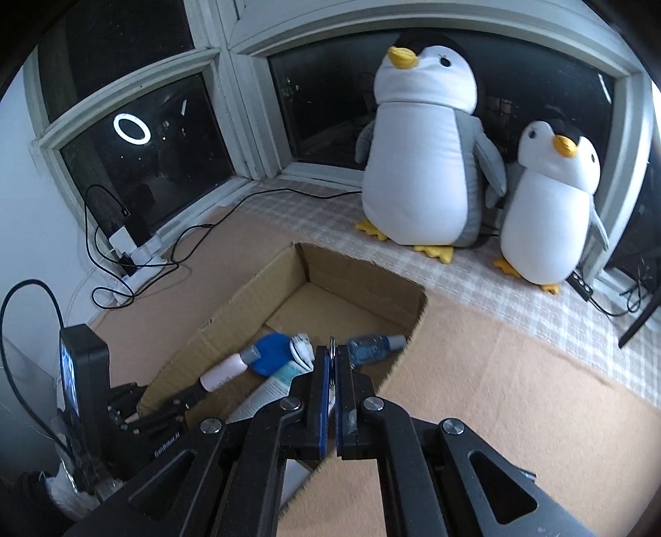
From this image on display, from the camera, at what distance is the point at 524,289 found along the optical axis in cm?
26.7

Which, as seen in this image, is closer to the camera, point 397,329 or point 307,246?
point 397,329

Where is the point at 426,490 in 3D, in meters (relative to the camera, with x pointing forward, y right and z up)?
(0.041, 0.022, -0.046)

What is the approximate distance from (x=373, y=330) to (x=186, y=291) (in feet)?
0.986

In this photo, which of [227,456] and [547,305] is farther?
[547,305]

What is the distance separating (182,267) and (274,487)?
459mm

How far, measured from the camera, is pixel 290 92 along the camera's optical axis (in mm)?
438

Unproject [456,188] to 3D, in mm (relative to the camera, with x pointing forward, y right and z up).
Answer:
(258, 146, 116)

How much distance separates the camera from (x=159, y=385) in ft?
0.653

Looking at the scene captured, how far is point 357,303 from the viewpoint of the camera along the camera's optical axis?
28.9cm

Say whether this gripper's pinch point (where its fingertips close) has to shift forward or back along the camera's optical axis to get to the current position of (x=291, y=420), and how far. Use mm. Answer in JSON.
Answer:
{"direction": "back", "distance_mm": 57}

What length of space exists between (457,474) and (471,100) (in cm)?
32.4

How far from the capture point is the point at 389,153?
276mm

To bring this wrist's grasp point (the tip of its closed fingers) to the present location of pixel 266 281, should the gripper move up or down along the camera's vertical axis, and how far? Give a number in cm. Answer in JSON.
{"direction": "up", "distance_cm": 4.3}

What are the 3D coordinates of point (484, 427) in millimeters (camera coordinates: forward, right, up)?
(178, 141, -129)

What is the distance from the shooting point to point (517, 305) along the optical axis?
255 mm

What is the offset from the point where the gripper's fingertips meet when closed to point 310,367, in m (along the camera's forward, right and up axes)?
(0.105, -0.021, -0.040)

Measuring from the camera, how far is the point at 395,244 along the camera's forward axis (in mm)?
359

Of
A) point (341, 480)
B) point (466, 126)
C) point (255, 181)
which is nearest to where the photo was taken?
point (341, 480)

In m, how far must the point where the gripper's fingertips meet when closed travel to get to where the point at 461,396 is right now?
0.159

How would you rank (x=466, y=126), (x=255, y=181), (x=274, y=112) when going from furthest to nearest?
(x=255, y=181), (x=274, y=112), (x=466, y=126)

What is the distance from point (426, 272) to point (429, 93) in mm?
222

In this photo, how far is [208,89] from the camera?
40.6 centimetres

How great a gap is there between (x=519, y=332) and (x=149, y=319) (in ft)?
1.722

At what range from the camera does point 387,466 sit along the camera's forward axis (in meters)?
0.052

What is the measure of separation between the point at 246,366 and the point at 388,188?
26.6cm

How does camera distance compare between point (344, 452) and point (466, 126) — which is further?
point (466, 126)
